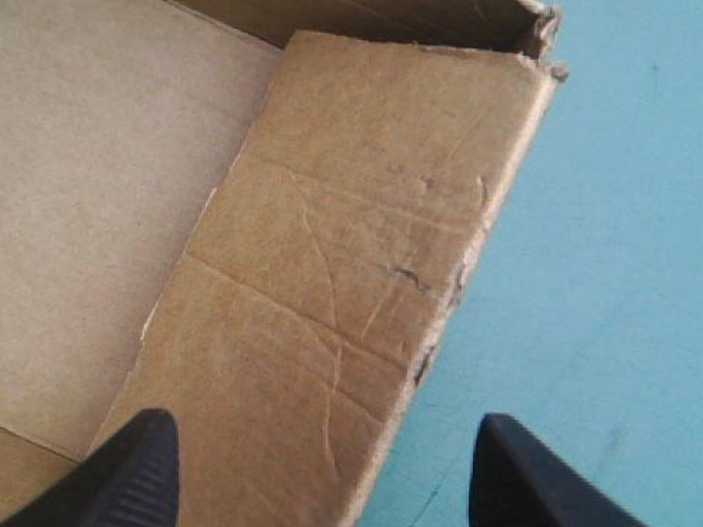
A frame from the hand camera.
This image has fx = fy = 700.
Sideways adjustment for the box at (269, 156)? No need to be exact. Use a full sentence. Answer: The horizontal offset in the image from the tool tip to the box is 2 centimetres to the left.
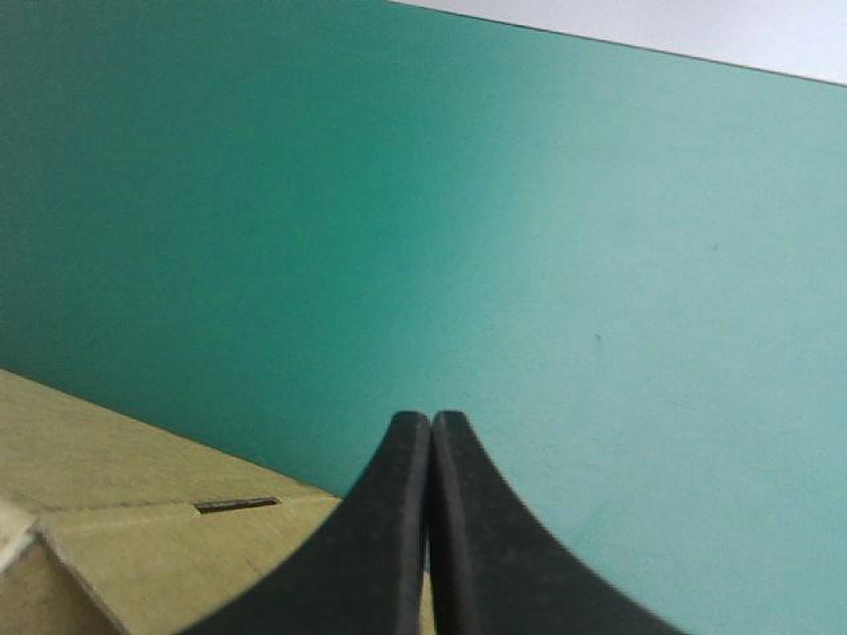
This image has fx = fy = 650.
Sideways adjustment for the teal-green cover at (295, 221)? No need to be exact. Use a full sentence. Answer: The horizontal offset in the image from the tool tip to the teal-green cover is 9 centimetres to the left.
